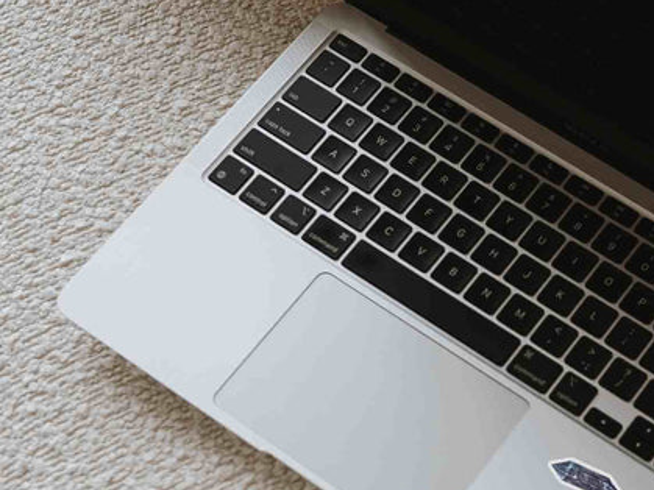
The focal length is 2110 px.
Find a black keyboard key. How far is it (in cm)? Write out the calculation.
Position in the image: (431, 303)
Edge pixels: (350, 252), (511, 353)
Size in the image = sqrt((511 - 350)^2 + (353 - 252)^2) = 190 px
Physical size: about 9.1 cm
Depth = focal length * physical size / size in the image = 2110 * 9.1 / 190 = 101.1 cm
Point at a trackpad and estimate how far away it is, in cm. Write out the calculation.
Position in the image: (372, 406)
Edge pixels: (256, 347), (484, 465)
Size in the image = sqrt((484 - 256)^2 + (465 - 347)^2) = 257 px
Physical size: about 12.1 cm
Depth = focal length * physical size / size in the image = 2110 * 12.1 / 257 = 99.3 cm
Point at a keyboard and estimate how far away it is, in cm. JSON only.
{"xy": [512, 255], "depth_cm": 101.9}
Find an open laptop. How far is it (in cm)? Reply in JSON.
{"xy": [529, 175], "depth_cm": 103.7}
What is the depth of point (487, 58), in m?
1.045
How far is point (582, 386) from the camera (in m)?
0.991
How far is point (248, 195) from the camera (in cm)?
103.8
